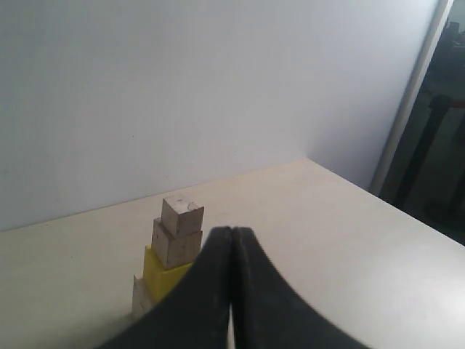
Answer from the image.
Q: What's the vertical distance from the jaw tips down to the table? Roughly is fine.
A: about 40 cm
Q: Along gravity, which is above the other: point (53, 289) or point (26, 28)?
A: point (26, 28)
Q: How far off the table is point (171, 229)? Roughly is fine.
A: about 19 cm
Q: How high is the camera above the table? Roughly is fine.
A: about 48 cm
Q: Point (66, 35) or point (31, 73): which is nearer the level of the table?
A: point (31, 73)
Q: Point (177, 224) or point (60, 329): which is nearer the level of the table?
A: point (60, 329)
